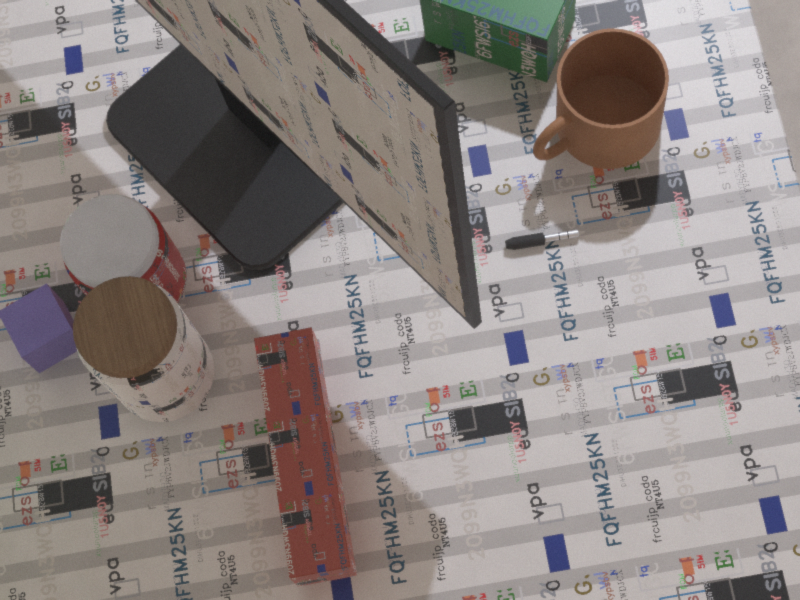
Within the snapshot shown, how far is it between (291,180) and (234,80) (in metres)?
0.162

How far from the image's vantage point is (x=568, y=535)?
120.4 centimetres

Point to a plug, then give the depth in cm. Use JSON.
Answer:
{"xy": [538, 239], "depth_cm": 127.6}

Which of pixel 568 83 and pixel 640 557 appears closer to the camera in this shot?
pixel 640 557

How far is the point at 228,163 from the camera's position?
132.6cm

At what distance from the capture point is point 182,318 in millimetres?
1164

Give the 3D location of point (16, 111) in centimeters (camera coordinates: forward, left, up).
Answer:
(137.3, 35.0, 17.2)

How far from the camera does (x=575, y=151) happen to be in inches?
51.03

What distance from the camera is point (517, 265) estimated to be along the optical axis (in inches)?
50.47

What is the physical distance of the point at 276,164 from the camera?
1.322 metres

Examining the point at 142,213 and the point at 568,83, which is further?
the point at 568,83

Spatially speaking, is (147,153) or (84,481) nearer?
(84,481)

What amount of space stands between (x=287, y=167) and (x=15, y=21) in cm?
30.9

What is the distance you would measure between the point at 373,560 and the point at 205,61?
42.3 cm

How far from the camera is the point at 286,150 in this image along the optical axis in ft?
4.348

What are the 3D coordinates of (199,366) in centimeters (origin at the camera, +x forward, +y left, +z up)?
(121.9, 16.2, -5.4)

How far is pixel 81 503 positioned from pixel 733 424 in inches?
21.25

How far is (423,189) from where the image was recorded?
946mm
